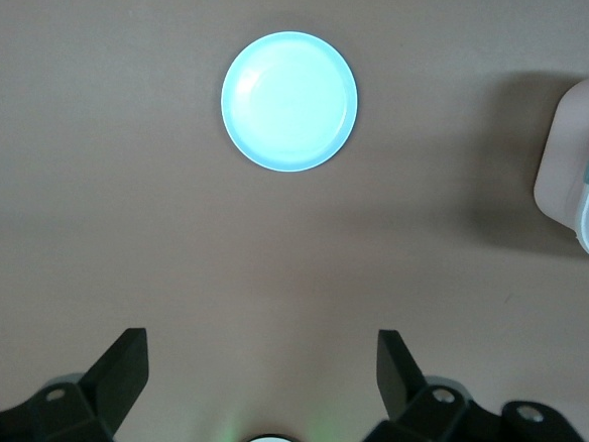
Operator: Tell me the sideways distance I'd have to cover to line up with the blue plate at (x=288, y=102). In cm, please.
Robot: Right 1.3cm
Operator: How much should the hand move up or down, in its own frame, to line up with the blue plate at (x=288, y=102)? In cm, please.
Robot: Up 16.9cm
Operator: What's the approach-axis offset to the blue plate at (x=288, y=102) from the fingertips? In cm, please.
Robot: 39.5cm
